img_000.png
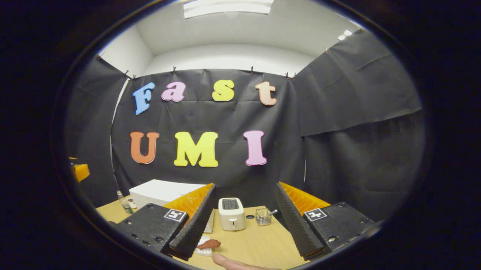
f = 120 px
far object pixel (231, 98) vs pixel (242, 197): pixel (231, 98)
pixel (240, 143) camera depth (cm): 95
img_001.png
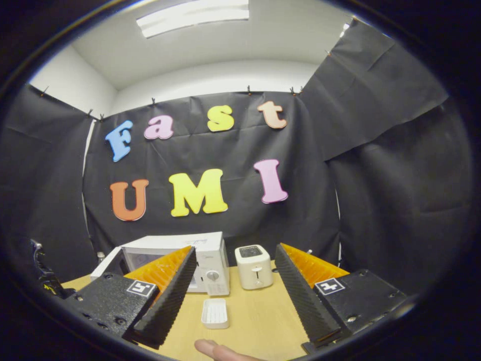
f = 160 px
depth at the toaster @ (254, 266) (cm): 51
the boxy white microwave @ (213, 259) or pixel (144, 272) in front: pixel (144, 272)
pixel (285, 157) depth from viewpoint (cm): 103
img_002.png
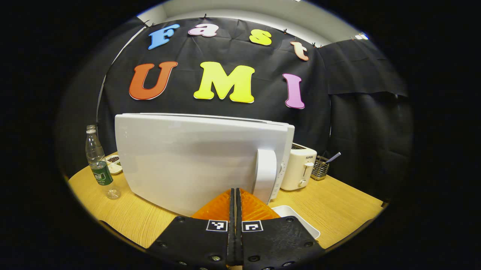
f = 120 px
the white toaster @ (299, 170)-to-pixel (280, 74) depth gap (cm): 37
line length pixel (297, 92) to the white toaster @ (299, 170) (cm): 64
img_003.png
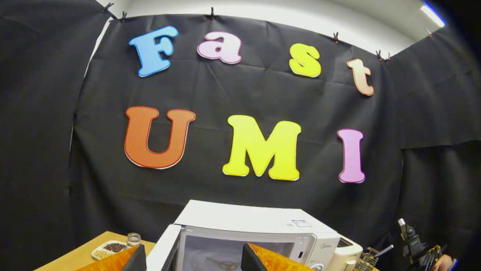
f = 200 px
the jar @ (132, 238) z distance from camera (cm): 29
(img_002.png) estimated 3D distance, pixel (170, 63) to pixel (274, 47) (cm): 76
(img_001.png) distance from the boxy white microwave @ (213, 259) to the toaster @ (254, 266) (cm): 16
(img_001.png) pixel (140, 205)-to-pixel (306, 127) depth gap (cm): 19
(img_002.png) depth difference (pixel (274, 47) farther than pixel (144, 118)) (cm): 52
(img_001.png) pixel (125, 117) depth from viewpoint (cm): 98
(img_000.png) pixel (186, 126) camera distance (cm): 91
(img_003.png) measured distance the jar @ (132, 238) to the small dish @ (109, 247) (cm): 32
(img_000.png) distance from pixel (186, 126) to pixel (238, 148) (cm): 47
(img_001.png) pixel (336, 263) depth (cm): 86
